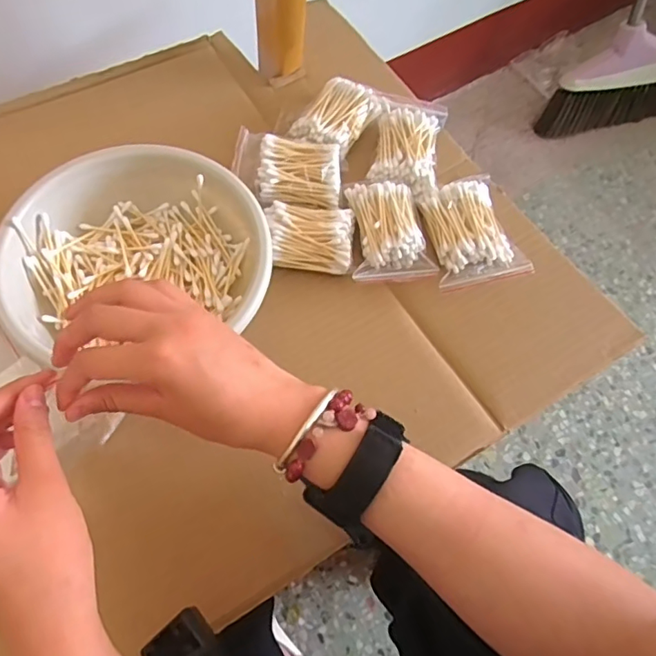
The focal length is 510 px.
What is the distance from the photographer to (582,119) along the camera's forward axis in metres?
1.099

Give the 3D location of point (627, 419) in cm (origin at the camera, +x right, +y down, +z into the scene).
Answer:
(51.1, 15.6, 87.2)

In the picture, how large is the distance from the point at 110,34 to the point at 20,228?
0.409 metres

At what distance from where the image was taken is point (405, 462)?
0.276m

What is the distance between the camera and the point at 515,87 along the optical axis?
1.163 m

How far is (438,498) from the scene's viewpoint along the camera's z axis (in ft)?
0.880

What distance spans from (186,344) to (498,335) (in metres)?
0.268

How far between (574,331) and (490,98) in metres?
0.896

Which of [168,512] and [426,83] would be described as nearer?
[168,512]

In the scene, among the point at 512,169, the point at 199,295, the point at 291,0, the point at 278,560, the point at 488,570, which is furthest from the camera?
the point at 512,169

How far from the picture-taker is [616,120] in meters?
1.140

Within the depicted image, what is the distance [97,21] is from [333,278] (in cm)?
49.3

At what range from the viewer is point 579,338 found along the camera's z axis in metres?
0.419

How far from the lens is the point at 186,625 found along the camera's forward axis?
27.6 cm

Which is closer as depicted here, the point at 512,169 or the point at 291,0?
the point at 291,0

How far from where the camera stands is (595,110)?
3.605 ft

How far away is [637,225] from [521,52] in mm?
497

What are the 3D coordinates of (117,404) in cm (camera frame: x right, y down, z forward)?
(-11.4, 4.2, 27.6)

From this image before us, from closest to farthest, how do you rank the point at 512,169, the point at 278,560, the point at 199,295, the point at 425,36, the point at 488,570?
1. the point at 488,570
2. the point at 278,560
3. the point at 199,295
4. the point at 512,169
5. the point at 425,36

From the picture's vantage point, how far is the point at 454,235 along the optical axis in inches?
17.22

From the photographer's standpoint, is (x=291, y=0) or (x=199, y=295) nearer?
(x=199, y=295)

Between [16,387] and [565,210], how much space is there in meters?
1.050

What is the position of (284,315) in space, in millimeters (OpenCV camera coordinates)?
(-36, -11, 423)
